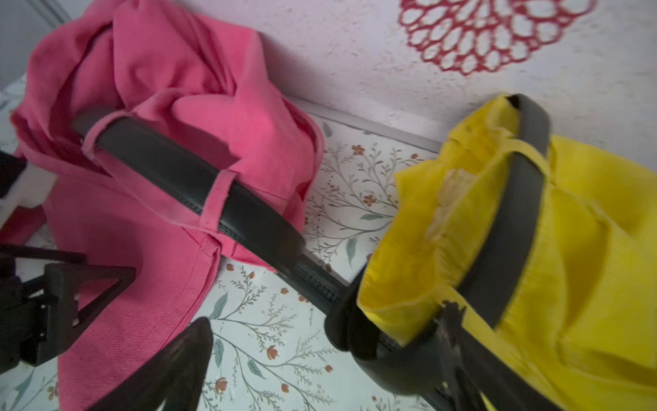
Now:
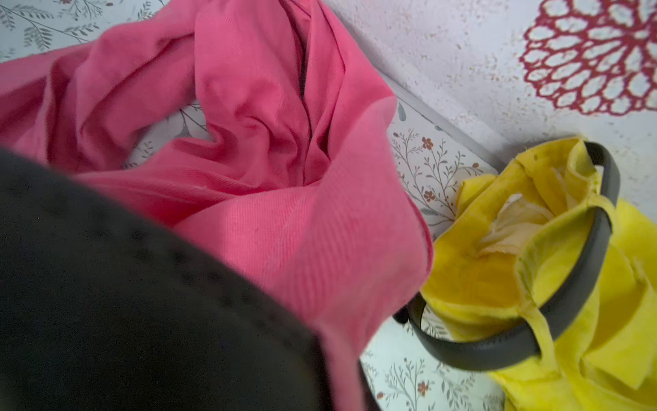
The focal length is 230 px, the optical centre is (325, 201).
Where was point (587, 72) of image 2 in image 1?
[470, 32]
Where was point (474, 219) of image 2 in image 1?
[412, 209]
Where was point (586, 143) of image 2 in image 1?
[508, 97]
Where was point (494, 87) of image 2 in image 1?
[403, 77]
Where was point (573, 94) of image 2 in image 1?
[471, 56]
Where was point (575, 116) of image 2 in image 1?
[486, 76]
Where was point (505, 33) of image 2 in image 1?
[384, 27]
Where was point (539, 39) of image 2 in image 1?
[413, 21]
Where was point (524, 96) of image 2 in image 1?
[431, 75]
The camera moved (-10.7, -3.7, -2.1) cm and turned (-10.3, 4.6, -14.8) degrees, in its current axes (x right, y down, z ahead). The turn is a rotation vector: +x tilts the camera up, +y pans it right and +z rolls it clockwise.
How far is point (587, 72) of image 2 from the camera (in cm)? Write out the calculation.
Same point in image 1: (470, 32)
Lens distortion: small, but non-square pixels can throw off triangulation
Estimated depth ≈ 25.4 cm
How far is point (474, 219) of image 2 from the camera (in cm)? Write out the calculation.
Same point in image 1: (412, 209)
Lens distortion: small
Corrected for the turn = (412, 209) rotated by (10.3, -4.6, 14.8) degrees = (392, 187)
Parallax in x = 392 - 474 = -82 px
Pixels from centre = 392 - 325 = 67 px
Depth = (focal length × move right - pixels from centre × move ahead) / parallax = (230 × (-10.7) - 67 × (-2.1)) / (-82) = (-2461 - (-140.7)) / (-82) = -2320.3 / (-82) = 28.3 cm
